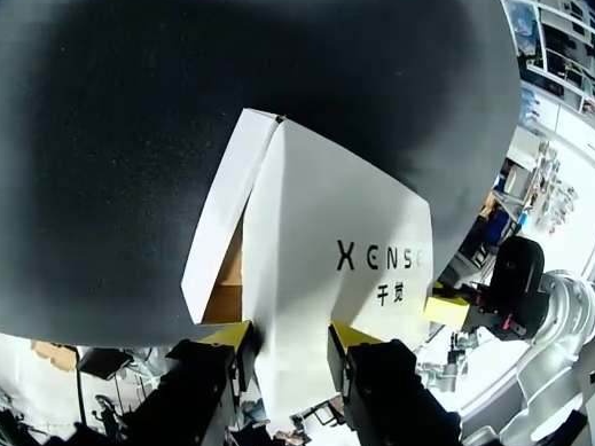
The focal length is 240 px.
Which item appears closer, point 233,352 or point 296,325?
point 233,352

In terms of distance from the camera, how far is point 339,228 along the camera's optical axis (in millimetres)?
133

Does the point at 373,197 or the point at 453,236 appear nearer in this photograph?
the point at 373,197

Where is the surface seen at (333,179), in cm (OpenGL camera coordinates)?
(1.9, 2.4, -12.9)

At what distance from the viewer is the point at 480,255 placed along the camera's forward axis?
268.9 cm

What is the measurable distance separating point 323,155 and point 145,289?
0.531ft

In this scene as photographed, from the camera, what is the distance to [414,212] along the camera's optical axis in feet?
0.660

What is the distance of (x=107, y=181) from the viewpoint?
10.8 cm

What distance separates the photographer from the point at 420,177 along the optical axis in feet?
0.881

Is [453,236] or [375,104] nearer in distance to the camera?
[375,104]

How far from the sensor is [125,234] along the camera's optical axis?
130 millimetres

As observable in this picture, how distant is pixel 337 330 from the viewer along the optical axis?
0.335 ft

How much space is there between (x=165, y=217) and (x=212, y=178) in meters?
0.040

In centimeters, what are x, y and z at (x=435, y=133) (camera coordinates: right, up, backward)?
(16.3, 10.8, -24.0)

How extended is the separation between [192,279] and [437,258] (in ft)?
1.707

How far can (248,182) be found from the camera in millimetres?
114

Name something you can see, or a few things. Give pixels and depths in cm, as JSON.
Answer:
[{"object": "printed lid", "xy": [323, 218], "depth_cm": 12.5}]

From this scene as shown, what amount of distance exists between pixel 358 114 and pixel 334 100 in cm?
2.8
